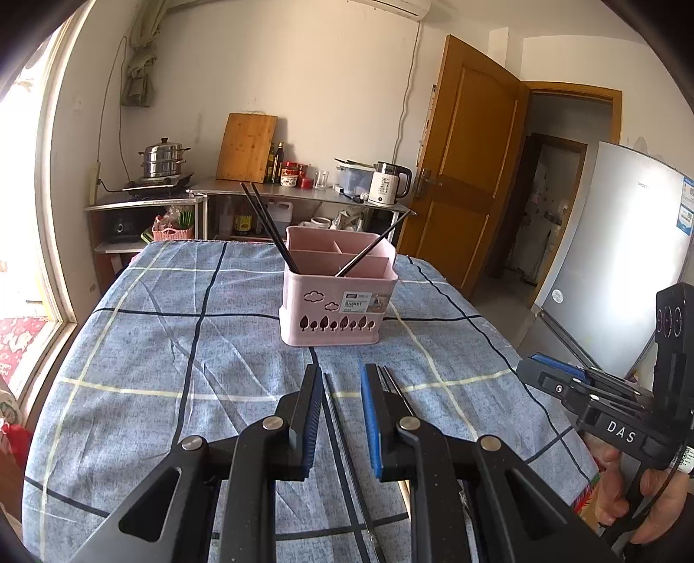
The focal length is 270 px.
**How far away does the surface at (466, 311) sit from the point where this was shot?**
About 21.2 in from the camera.

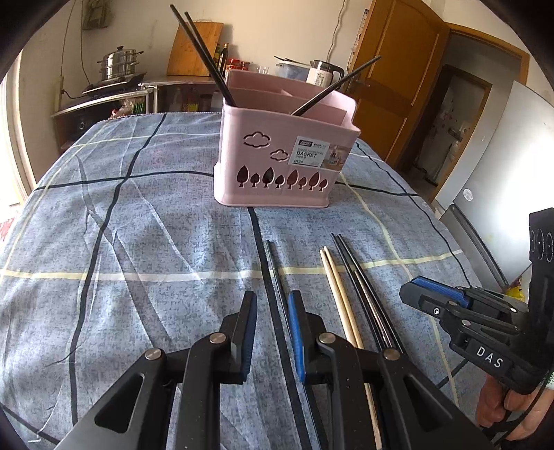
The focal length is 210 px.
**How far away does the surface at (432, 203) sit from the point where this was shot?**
About 89.9 in from the camera.

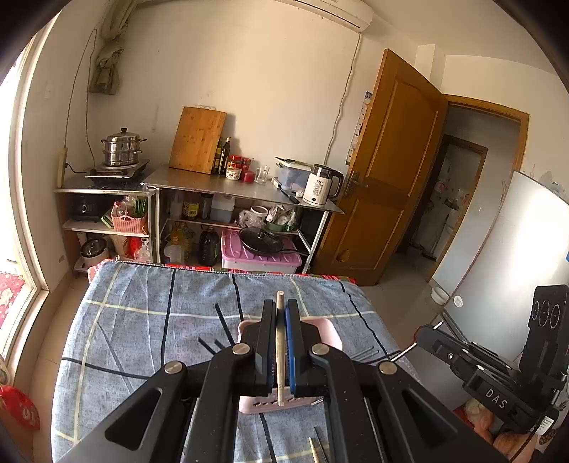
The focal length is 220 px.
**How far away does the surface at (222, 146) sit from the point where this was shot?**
About 53.1 in from the camera.

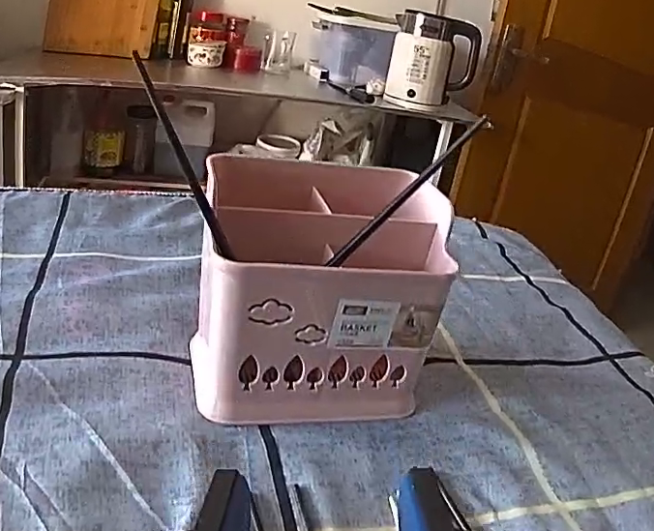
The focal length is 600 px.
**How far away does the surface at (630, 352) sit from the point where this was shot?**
About 20.6 in from the camera.

